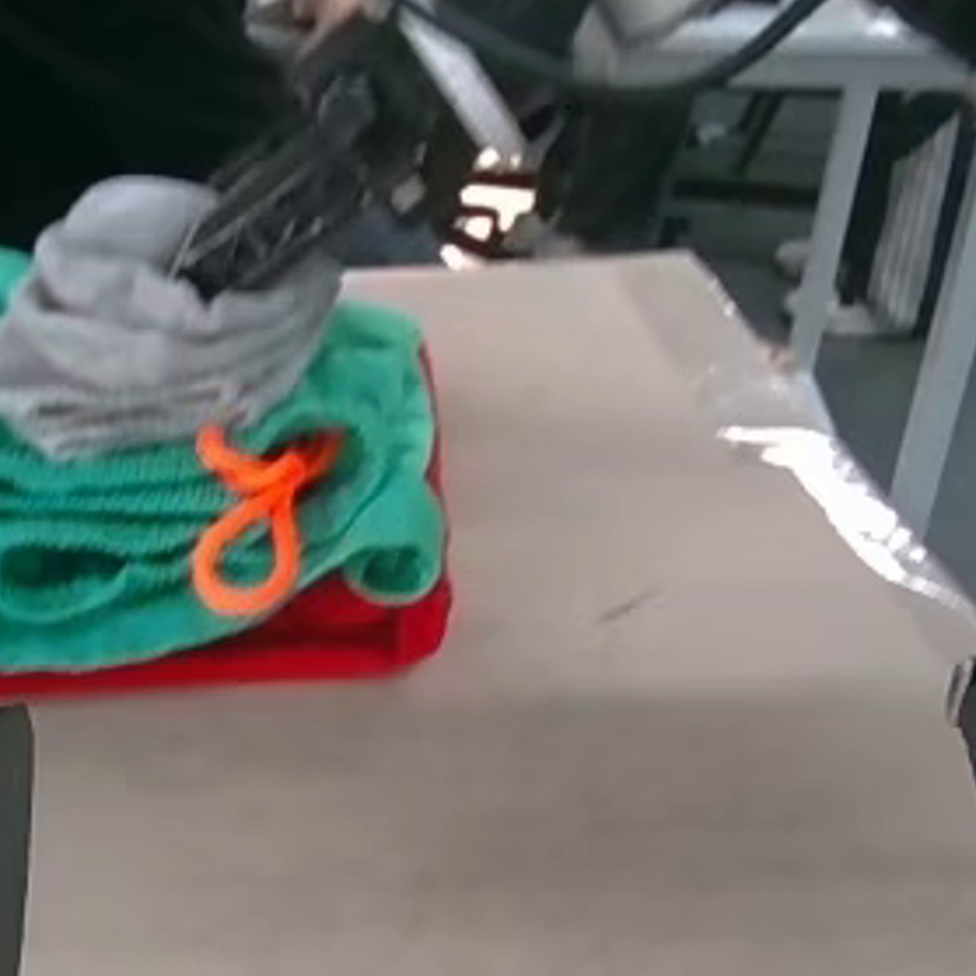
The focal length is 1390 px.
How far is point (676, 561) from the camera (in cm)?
44.1
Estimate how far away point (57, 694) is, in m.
0.399
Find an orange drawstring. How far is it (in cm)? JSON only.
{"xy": [267, 481], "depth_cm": 38.5}
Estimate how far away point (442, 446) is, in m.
0.513
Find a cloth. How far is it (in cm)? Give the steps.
Position in the image: (106, 358)
Edges: (37, 264), (268, 408)
Span in the image = √((268 - 37)² + (408 - 264)²) = 272 px
Actual span ≈ 7.6 cm
Distance from the camera = focal length × actual span / span in the image = 1390 × 7.6 / 272 = 38.8 cm
